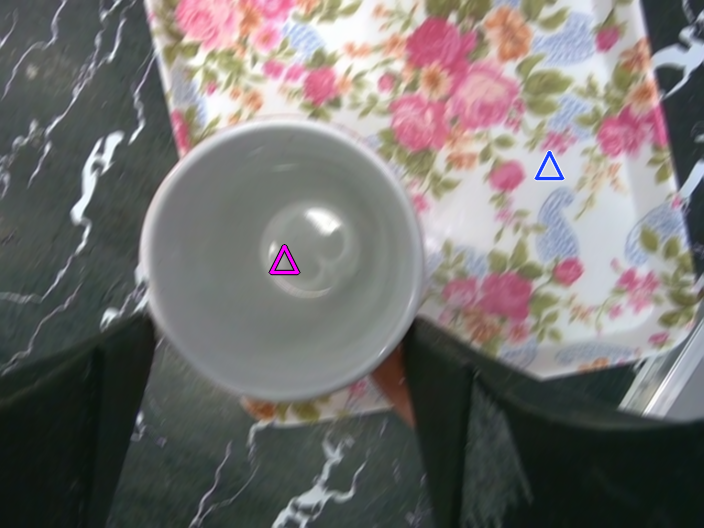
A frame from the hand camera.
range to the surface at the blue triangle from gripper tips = 0.159 m.
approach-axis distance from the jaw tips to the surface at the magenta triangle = 0.026 m.
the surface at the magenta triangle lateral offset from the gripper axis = Right: 0.003 m.
